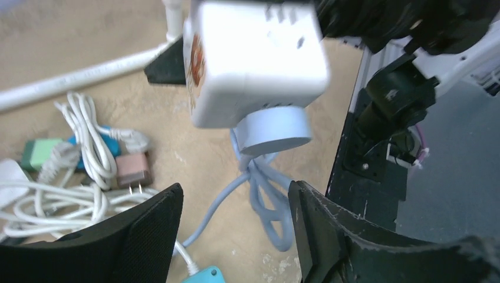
Query: am I lined up on the white DELIXI cube socket at x=256, y=59 to within 2 inches
(1) No (2) Yes
Result: (1) No
Query: What's the approach-axis offset to the white DELIXI cube socket at x=256, y=59 from the fingertips, in inches?
Result: 0.5 inches
